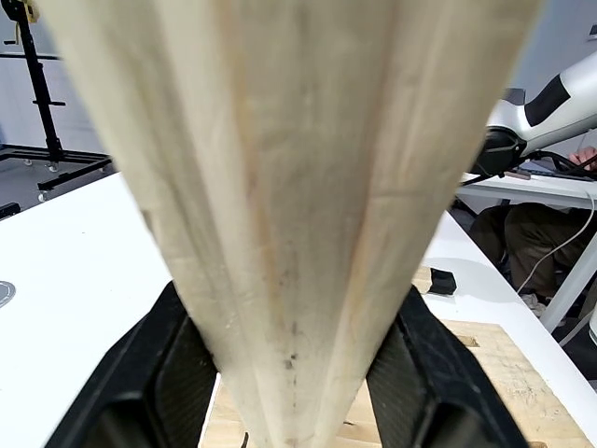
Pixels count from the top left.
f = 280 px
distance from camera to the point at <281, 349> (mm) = 62
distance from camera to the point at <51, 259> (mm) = 338
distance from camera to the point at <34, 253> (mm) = 343
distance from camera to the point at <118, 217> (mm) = 441
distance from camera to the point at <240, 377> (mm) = 73
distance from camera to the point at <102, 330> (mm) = 258
